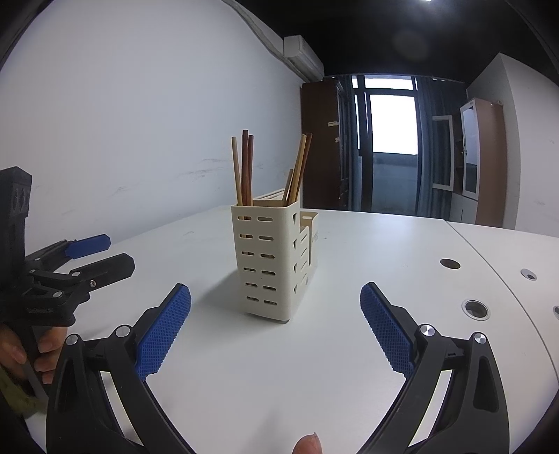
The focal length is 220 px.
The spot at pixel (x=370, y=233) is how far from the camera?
62.9 cm.
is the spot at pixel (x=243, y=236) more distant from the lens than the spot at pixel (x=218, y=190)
No.
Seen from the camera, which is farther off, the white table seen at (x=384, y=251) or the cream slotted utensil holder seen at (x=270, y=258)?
The white table.
